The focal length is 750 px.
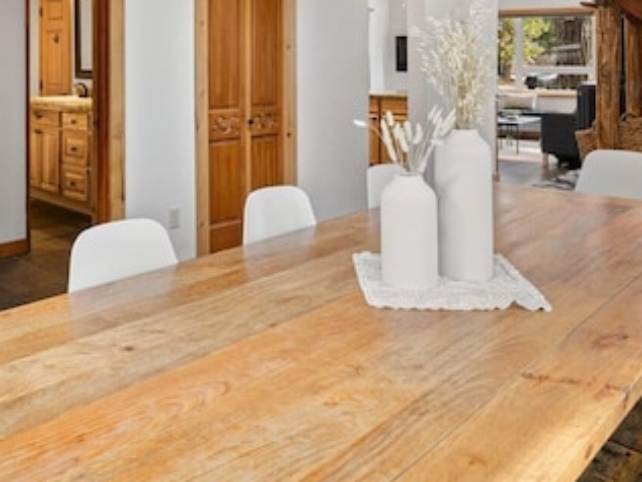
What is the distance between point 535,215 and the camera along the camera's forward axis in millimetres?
2707

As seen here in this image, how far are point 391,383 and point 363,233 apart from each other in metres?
1.14

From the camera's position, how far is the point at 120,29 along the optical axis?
3.79m

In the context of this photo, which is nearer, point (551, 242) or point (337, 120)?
point (551, 242)

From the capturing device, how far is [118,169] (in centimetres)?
389

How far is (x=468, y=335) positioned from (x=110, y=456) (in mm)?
760

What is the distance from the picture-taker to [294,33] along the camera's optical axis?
16.1 feet

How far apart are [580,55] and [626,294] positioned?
12498mm

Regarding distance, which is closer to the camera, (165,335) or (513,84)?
(165,335)

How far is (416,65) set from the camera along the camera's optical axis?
7.20 meters

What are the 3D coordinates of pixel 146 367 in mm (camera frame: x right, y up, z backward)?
(-298, -214, -1269)

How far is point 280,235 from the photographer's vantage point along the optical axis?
7.57 ft

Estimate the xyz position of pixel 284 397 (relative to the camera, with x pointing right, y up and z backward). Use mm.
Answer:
(-59, -241, -1181)

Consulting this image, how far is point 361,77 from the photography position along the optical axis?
5484 millimetres

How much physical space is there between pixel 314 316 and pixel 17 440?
688 millimetres

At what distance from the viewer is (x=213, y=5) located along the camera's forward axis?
4.46m

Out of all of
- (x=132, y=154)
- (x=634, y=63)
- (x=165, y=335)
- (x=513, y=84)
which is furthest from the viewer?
(x=513, y=84)

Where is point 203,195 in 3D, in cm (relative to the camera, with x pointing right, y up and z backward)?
(-71, 27, -442)

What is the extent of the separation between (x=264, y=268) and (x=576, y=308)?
2.40ft

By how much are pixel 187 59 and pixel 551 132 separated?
568 centimetres

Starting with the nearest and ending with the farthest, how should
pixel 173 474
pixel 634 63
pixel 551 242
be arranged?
pixel 173 474 < pixel 551 242 < pixel 634 63

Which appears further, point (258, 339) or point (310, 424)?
point (258, 339)

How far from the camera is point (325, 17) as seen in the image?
5.13m
